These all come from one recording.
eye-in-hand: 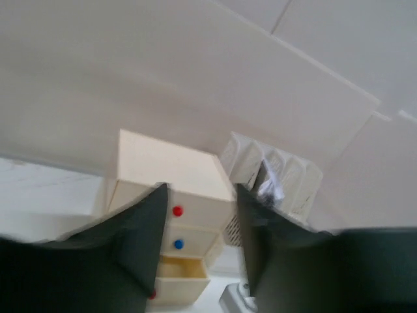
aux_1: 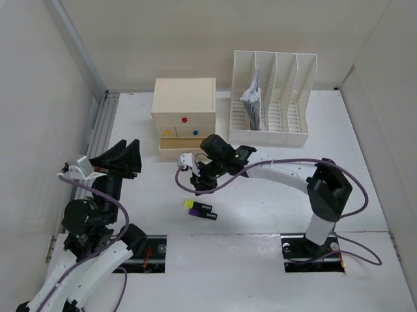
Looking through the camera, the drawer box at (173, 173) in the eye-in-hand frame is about 18.1 inches away.
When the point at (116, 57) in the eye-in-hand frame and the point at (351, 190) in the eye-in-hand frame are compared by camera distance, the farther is the point at (351, 190) in the eye-in-hand frame.
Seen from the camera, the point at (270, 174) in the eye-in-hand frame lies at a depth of 24.9 inches.
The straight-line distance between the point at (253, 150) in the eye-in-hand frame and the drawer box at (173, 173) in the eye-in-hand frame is 13.6 inches.
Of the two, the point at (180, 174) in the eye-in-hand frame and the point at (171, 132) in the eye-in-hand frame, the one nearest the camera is the point at (180, 174) in the eye-in-hand frame.
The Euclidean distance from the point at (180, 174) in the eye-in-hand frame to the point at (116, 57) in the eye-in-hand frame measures 13.9 inches.
